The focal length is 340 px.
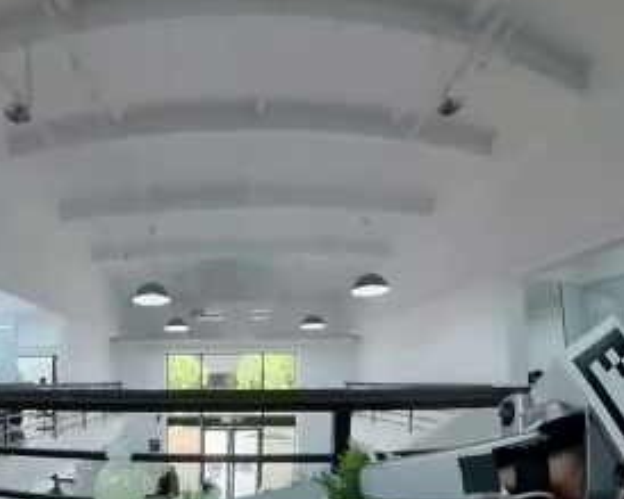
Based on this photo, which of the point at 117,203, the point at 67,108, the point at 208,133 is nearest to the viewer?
the point at 67,108

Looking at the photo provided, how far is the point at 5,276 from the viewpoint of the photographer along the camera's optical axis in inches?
112.93

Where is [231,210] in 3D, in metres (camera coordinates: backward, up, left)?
(-5.225, 0.600, 1.149)

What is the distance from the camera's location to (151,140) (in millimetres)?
3644

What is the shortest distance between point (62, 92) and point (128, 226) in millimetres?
2568

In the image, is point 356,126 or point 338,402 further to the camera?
point 356,126

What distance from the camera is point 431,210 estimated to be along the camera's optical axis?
19.124ft

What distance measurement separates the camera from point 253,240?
19.493 ft

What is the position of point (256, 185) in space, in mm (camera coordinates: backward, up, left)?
(-5033, 899, 737)

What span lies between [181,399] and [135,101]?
333.9cm

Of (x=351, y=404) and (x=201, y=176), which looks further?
(x=201, y=176)

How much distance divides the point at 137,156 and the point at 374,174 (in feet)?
9.834

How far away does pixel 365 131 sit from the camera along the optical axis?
4147 millimetres

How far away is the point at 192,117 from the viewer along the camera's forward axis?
3638 millimetres

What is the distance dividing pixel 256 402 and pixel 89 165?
159.48 inches

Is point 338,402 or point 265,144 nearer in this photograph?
point 338,402

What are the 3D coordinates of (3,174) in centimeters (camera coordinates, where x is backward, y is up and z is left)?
(-300.6, 116.3, 324.7)

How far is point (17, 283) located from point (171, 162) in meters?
2.435

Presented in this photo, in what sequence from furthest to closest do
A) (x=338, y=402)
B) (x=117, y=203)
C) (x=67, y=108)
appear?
1. (x=117, y=203)
2. (x=67, y=108)
3. (x=338, y=402)

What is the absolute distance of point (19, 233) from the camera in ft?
10.686

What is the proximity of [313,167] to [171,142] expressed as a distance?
70.81 inches

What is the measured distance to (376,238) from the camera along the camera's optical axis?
6.448 metres

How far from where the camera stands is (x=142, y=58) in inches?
112.34
